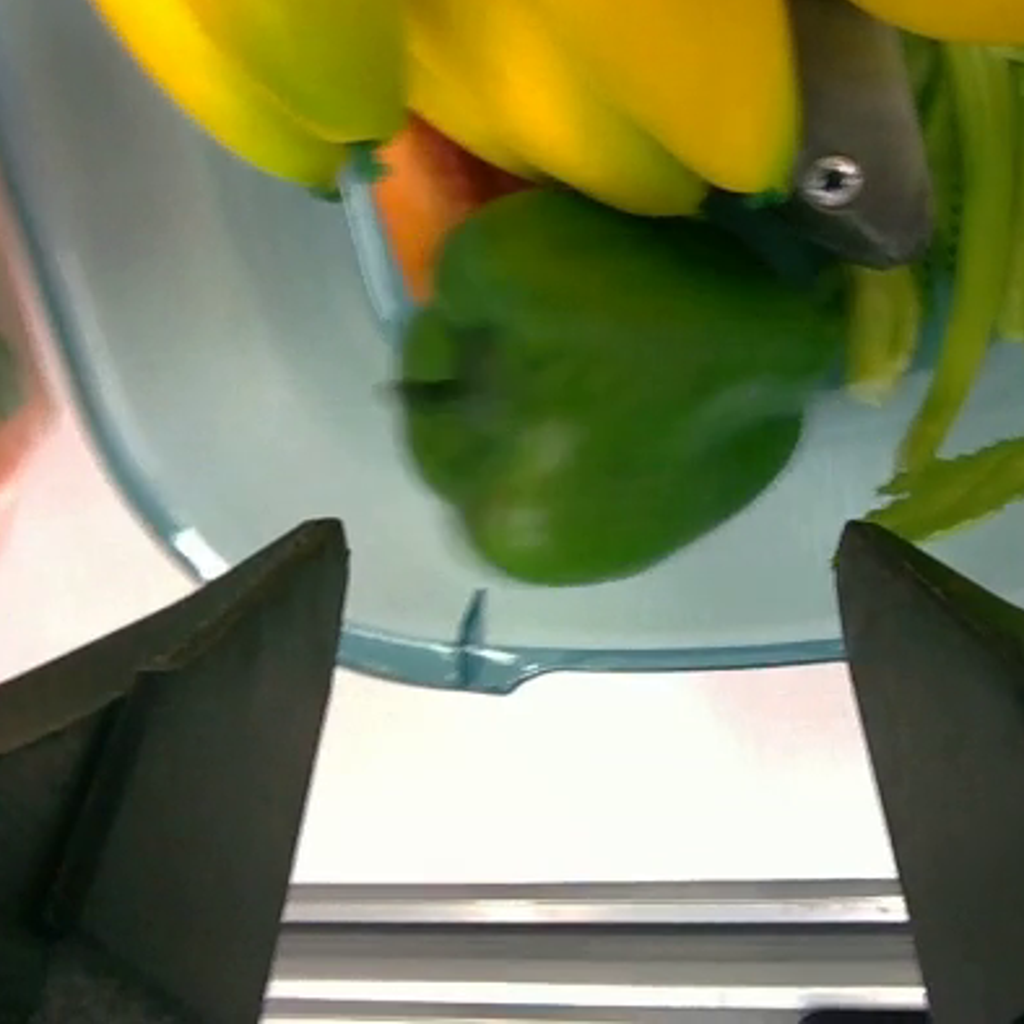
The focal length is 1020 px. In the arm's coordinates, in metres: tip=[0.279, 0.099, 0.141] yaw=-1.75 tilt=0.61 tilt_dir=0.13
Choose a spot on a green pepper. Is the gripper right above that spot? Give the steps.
Green pepper: at (609, 375)
Going straight down, the gripper lands at: (640, 449)
Offset right in the picture ≈ -0.005 m
Offset up in the picture ≈ 0.013 m
Picture right, in the arm's axes = (cos(yaw), sin(yaw)) = (cos(-1.75), sin(-1.75)) = (-0.178, -0.984)
Picture up, in the arm's axes = (-sin(yaw), cos(yaw)) = (0.984, -0.178)
Move = offset right · picture right + offset up · picture up = -0.005 · (-0.178, -0.984) + 0.013 · (0.984, -0.178) = (0.014, 0.003) m
New position = tip + move = (0.279, 0.099) + (0.014, 0.003) = (0.293, 0.102) m
Distance to move = √(0.014² + 0.003²) = 0.014 m
Lined up (within 0.02 m)? 0.014 < 0.02, so yes
